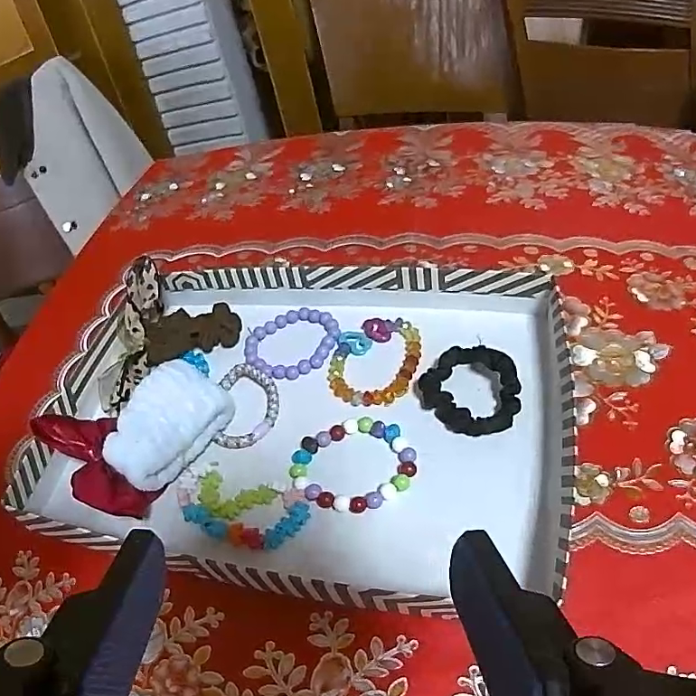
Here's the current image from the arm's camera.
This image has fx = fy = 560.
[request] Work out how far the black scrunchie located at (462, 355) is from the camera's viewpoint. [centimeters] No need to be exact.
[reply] 35
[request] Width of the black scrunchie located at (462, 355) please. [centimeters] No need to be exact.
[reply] 6
